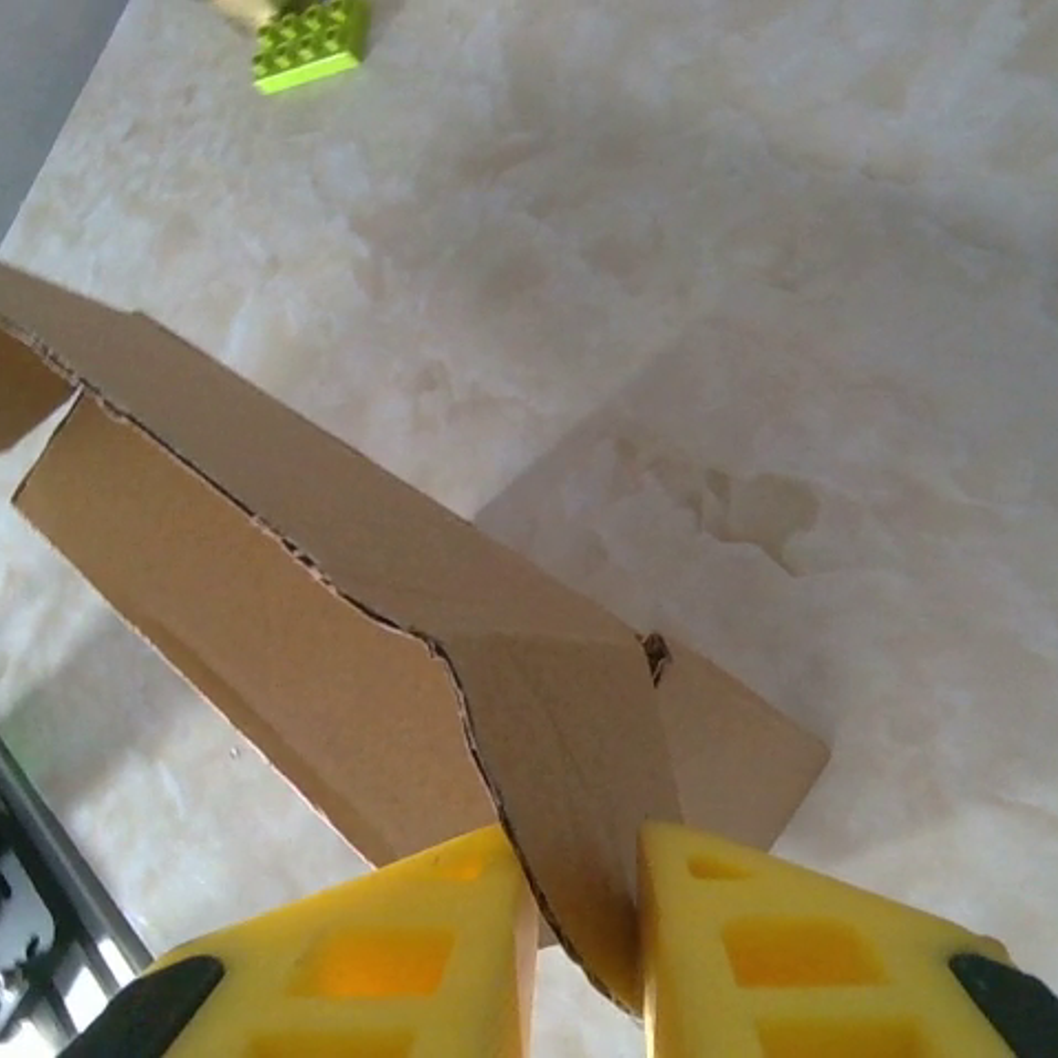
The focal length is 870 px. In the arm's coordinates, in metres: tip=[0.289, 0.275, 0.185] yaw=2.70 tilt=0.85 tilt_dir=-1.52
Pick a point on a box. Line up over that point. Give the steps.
Box: pixel (586, 716)
Spot straight below the gripper: (589, 865)
Offset right in the picture ≈ 0.000 m
Offset up in the picture ≈ 0.016 m
Picture right, in the arm's axes = (cos(yaw), sin(yaw)) = (cos(2.70), sin(2.70)) = (-0.904, 0.427)
Picture up, in the arm's axes = (-sin(yaw), cos(yaw)) = (-0.427, -0.904)
Move = offset right × picture right + offset up × picture up = 0.000 × (-0.904, 0.427) + 0.016 × (-0.427, -0.904) = (-0.007, -0.014) m
Goal = tip + move = (0.289, 0.275) + (-0.007, -0.014) = (0.282, 0.261) m
Length of the move = √((-0.007)² + (-0.014)²) = 0.016 m
Lined up to begin with (within 0.02 m)? 0.016 < 0.02, so yes
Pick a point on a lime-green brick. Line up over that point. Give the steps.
Lime-green brick: pixel (314, 43)
Spot straight below the gripper: (589, 865)
Offset right in the picture ≈ -0.220 m
Offset up in the picture ≈ 0.344 m
Picture right, in the arm's axes = (cos(yaw), sin(yaw)) = (cos(2.70), sin(2.70)) = (-0.904, 0.427)
Picture up, in the arm's axes = (-sin(yaw), cos(yaw)) = (-0.427, -0.904)
Move = offset right × picture right + offset up × picture up = -0.220 × (-0.904, 0.427) + 0.344 × (-0.427, -0.904) = (0.052, -0.405) m
Goal = tip + move = (0.289, 0.275) + (0.052, -0.405) = (0.341, -0.130) m
Length of the move = √(0.052² + (-0.405)²) = 0.408 m
Lined up to begin with (within 0.02 m)? 0.408 ≥ 0.02, so no
